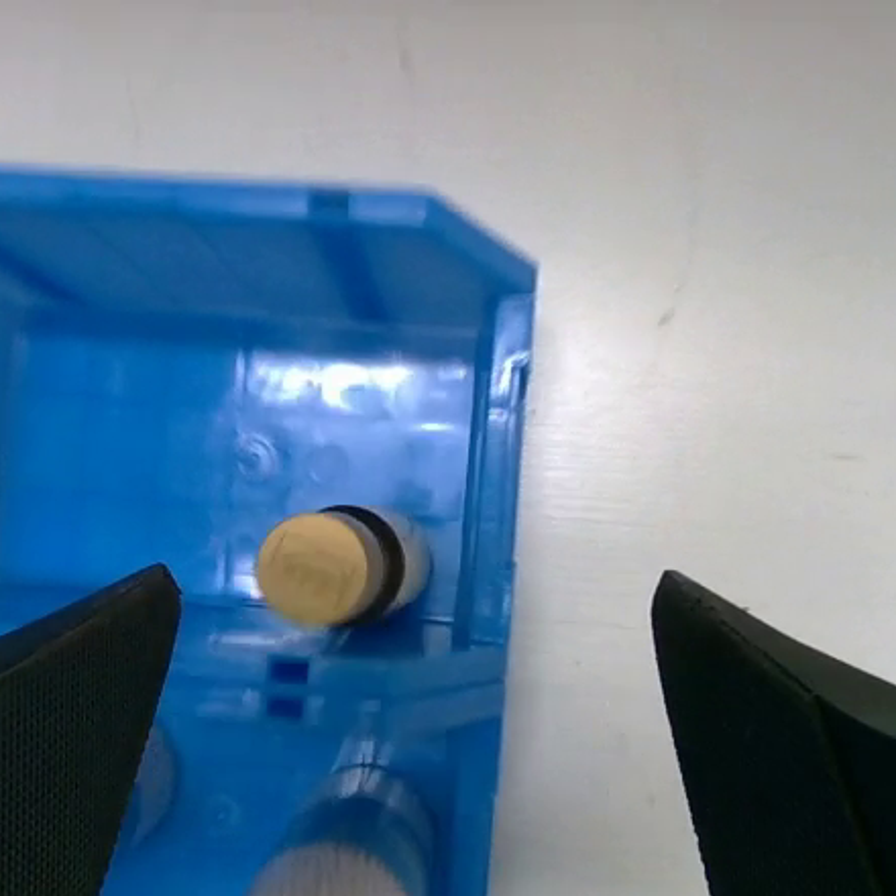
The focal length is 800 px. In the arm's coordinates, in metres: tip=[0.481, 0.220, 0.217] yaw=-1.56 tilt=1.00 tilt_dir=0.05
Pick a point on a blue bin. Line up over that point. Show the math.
Blue bin: at (68, 381)
Going straight down, the gripper lands at: (455, 592)
Error right in the image: about -0.173 m
Error up in the image: about 0.091 m
Image right, in the arm's axes = (cos(yaw), sin(yaw)) = (cos(-1.56), sin(-1.56)) = (0.011, -1.000)
Image up, in the arm's axes = (-sin(yaw), cos(yaw)) = (1.000, 0.011)
Move = error right * image right + error up * image up = -0.173 * (0.011, -1.000) + 0.091 * (1.000, 0.011) = (0.089, 0.174) m
Goal = tip + move = (0.481, 0.220) + (0.089, 0.174) = (0.570, 0.394) m
Distance to move = sqrt(0.089^2 + 0.174^2) = 0.195 m
Lined up before the move (within 0.02 m)? 0.195 >= 0.02, so no
